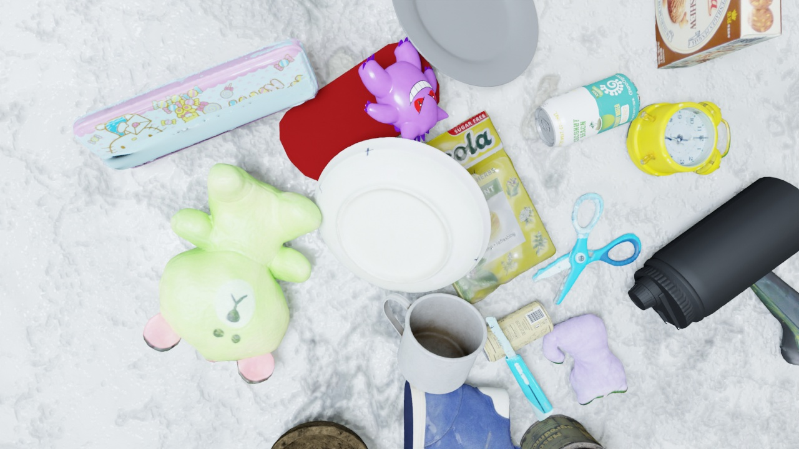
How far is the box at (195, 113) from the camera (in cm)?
54.0
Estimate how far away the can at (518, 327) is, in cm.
63.7
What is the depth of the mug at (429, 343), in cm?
60.0
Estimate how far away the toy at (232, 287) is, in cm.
57.5
